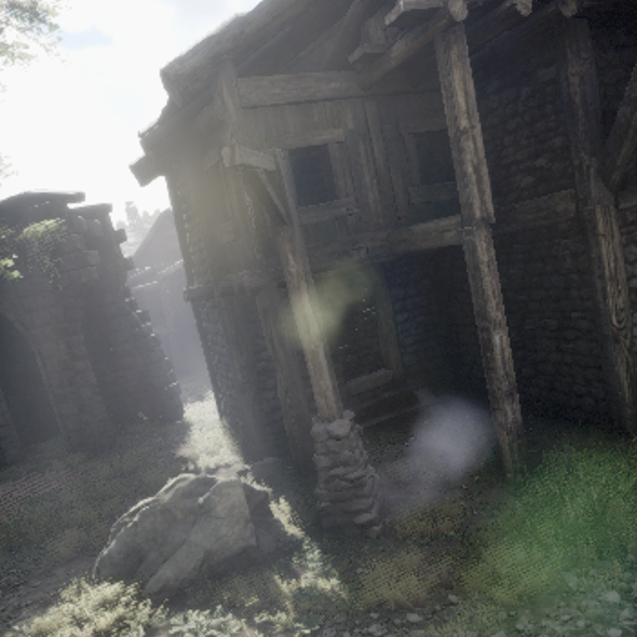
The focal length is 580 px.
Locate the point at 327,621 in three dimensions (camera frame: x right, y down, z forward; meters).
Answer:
(0.10, 3.26, 5.98)

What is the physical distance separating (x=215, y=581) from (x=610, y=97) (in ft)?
29.8

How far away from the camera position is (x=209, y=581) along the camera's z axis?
22.2 ft

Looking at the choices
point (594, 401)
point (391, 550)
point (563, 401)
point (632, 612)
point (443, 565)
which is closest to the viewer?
point (632, 612)

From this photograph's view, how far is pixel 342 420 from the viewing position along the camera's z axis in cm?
779

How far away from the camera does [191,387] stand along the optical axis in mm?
26323

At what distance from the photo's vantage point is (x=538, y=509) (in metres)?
7.12

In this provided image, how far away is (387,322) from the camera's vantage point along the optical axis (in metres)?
12.9

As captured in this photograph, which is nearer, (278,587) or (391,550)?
(278,587)

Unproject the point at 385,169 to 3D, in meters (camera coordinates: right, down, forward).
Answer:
(1.22, -2.57, 10.42)

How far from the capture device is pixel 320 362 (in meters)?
7.76

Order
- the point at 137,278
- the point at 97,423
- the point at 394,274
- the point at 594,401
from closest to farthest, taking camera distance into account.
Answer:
the point at 594,401 < the point at 394,274 < the point at 97,423 < the point at 137,278

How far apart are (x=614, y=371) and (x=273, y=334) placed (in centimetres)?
561

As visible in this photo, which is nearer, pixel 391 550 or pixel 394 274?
pixel 391 550

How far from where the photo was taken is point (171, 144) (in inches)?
445

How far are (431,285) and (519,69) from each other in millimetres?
4988

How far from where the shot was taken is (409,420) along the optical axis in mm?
12315

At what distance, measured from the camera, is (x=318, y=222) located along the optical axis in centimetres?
1002

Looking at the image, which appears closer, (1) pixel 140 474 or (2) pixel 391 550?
(2) pixel 391 550

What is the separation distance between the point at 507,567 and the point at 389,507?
90.8 inches

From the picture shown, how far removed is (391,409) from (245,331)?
378 cm

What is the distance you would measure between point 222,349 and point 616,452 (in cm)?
818

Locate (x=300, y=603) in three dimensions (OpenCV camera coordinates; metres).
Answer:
(-0.19, 3.16, 6.20)
